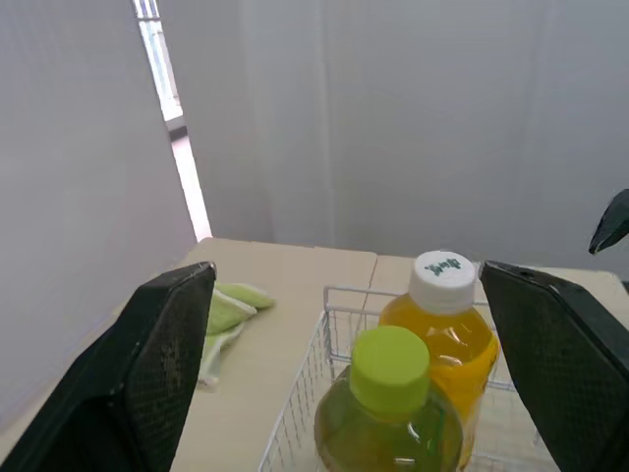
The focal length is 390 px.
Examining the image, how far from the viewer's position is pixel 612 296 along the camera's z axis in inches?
21.08

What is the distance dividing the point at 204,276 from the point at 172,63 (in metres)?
0.892

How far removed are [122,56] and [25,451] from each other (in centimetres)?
85.6

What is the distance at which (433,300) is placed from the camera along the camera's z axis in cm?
18.6

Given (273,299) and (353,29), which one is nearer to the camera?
(273,299)

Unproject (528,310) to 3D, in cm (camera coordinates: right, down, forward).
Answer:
(4.4, 1.5, 8.0)

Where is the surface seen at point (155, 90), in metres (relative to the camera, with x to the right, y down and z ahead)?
(-0.339, -0.307, 0.808)

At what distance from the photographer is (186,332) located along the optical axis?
0.256 ft

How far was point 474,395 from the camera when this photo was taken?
18.7 cm

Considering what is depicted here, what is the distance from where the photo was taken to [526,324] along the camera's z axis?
3.17 inches

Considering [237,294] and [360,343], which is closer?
[360,343]

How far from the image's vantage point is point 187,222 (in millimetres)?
942

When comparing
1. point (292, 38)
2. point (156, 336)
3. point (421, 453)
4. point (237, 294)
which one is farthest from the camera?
point (292, 38)

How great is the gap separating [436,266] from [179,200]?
2.669 ft

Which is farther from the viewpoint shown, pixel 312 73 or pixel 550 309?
pixel 312 73

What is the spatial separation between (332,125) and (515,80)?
0.419 m

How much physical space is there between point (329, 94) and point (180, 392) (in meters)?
0.947

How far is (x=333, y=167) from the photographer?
103.0 cm

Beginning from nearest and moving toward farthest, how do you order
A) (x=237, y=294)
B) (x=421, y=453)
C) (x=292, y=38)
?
(x=421, y=453)
(x=237, y=294)
(x=292, y=38)

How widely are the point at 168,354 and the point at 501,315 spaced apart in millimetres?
75

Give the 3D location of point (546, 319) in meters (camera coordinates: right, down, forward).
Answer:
(0.044, 0.016, 0.074)

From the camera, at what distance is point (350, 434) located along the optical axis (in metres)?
0.147

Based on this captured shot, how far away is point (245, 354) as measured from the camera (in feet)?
1.741
